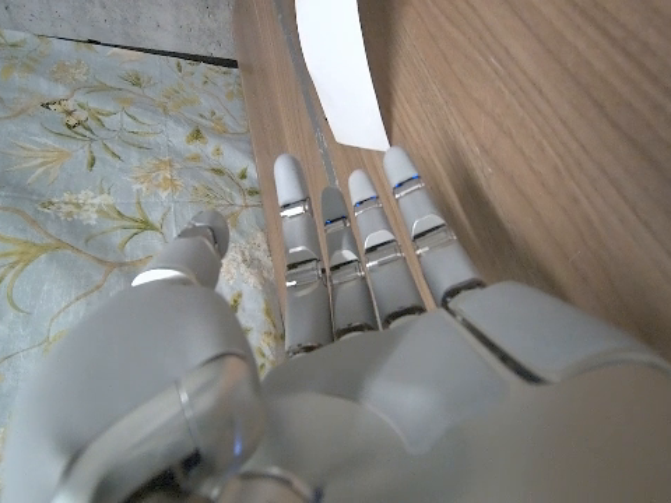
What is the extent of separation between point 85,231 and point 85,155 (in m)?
0.167

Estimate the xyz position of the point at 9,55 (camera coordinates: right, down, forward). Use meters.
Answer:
(-0.673, -0.372, 0.601)

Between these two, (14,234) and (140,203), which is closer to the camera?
(14,234)

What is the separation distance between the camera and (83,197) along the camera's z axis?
0.509 m

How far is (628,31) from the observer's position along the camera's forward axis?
0.492 ft

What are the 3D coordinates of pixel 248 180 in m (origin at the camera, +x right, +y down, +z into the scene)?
(-0.192, -0.141, 0.667)

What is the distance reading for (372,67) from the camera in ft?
1.017

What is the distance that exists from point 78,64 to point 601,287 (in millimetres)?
940

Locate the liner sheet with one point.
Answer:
(343,69)

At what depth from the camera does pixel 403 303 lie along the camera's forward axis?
0.352ft

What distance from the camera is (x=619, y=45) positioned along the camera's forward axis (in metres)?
0.152

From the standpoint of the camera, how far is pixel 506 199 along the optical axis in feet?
0.649

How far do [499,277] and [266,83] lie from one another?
1.843 ft

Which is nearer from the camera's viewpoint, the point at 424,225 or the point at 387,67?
the point at 424,225

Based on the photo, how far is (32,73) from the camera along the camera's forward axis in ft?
1.977

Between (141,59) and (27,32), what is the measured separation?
0.261 metres

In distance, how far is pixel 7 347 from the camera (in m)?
0.355

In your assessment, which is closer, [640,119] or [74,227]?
[640,119]
